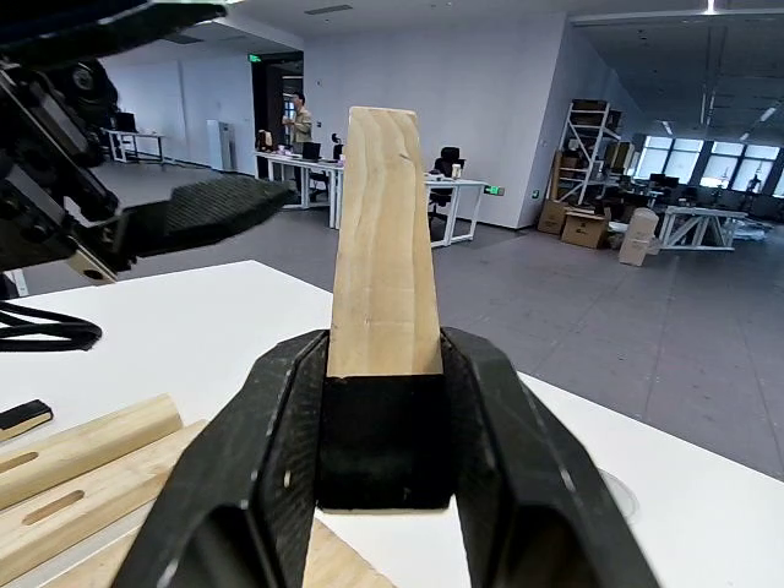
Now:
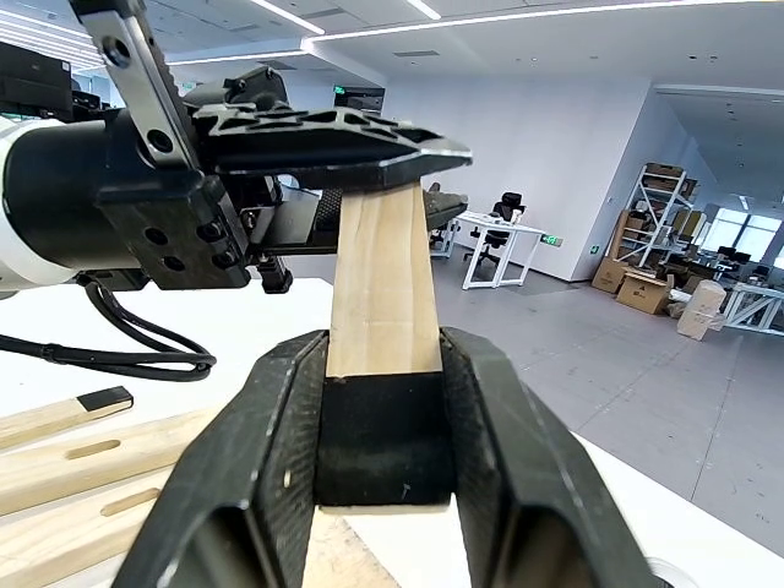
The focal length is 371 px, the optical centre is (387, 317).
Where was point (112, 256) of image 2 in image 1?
out of view
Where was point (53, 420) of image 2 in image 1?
out of view
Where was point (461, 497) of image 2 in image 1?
on the gripper
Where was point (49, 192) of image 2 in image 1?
out of view
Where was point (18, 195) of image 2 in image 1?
out of view
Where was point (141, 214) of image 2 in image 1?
out of view
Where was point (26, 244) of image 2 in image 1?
out of view
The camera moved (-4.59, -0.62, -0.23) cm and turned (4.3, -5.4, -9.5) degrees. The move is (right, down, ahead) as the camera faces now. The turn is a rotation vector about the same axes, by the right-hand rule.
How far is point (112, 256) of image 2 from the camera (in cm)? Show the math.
Same point in image 1: out of view, so can't triangulate
Estimated depth ≈ 14.4 cm
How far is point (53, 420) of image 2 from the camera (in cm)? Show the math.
Same point in image 1: out of view, so can't triangulate
Estimated depth ≈ 29.7 cm
